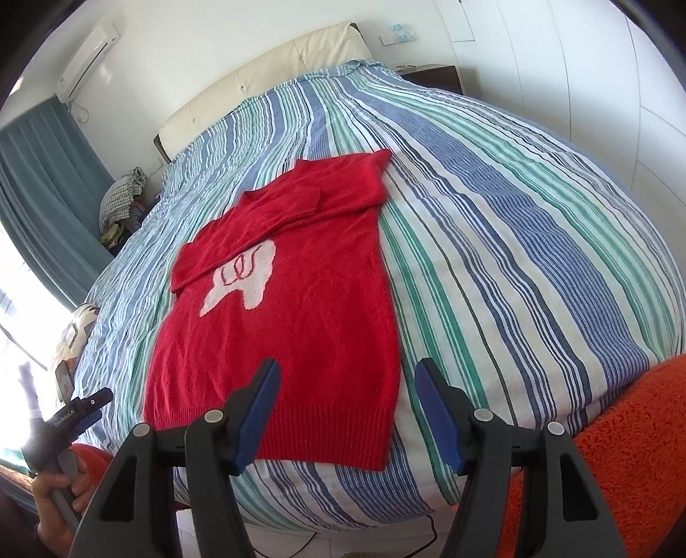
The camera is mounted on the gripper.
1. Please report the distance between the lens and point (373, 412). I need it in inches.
6 inches
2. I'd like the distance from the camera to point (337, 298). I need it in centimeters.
22 centimeters
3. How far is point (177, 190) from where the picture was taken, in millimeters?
1267 millimeters
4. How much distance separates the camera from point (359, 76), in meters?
1.07 meters
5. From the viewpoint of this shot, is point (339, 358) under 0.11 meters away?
no
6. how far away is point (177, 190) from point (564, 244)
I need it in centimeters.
174 centimeters
